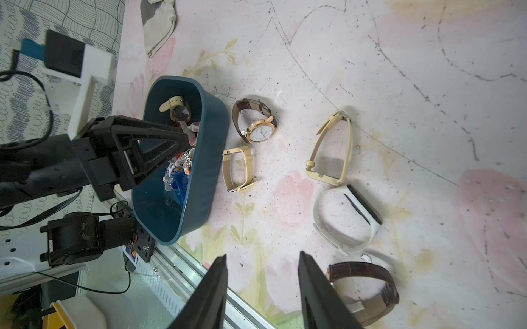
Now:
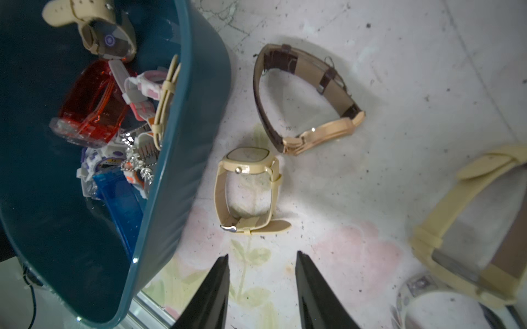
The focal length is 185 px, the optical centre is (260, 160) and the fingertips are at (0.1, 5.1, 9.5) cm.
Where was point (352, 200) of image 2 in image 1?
[286, 161]
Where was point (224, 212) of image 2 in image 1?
[229, 184]
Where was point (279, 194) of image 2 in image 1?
[253, 167]
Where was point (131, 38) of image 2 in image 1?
[189, 111]
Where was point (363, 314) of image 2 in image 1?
[304, 228]
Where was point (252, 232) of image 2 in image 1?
[242, 189]
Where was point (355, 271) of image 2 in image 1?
[295, 201]
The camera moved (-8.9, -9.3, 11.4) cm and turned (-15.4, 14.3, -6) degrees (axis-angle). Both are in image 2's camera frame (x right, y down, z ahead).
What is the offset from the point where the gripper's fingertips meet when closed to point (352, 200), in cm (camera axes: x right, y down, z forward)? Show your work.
In image 1: (286, 161)
Lens distortion: small
Without the rotation = (286, 161) rotated by (15.4, -14.3, 6) degrees = (242, 110)
Parallax in x = 242 - 352 = -110 px
Pixels from centre = 242 - 260 = -18 px
Depth = (focal length * move right - pixels from centre * move ahead) / parallax = (185 * (-8.9) - (-18) * 11.4) / (-110) = (-1646.5 - (-205.2)) / (-110) = -1441.3 / (-110) = 13.1 cm
Right of the camera: about 6.5 cm
Down from the camera: about 2.6 cm
Offset = (right, down, depth) - fingertips = (6.5, 2.6, 13.1) - (0.1, 5.1, 9.5) = (6.4, -2.5, 3.6) cm
Between the fingers? no
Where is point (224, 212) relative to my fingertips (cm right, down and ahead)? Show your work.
In image 1: (229, 184)
Lens distortion: small
Without the rotation = (229, 184) rotated by (15.4, -14.3, 6) degrees = (178, 127)
Parallax in y = 127 - 212 = -85 px
Pixels from centre = 127 - 160 = -33 px
Depth = (focal length * move down - pixels from centre * move ahead) / parallax = (185 * (-9.3) - (-33) * 11.4) / (-85) = (-1720.5 - (-376.2)) / (-85) = -1344.3 / (-85) = 15.8 cm
Right of the camera: about -3.1 cm
Down from the camera: about 4.1 cm
Offset = (right, down, depth) - fingertips = (-3.1, 4.1, 15.8) - (0.1, 5.1, 9.5) = (-3.2, -1.0, 6.3) cm
Between the fingers? no
